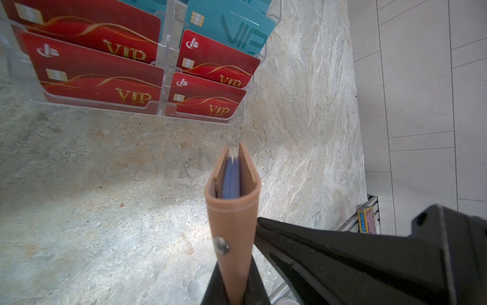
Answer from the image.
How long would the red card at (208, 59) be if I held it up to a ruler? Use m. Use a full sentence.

The maximum extent of the red card at (208, 59) is roughly 0.083m.

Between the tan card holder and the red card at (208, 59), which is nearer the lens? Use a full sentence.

Of the red card at (208, 59) and the tan card holder, the shallower in depth is the tan card holder.

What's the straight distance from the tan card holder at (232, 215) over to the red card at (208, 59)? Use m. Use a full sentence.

Between the tan card holder at (232, 215) and the red card at (208, 59), the distance is 0.162m.

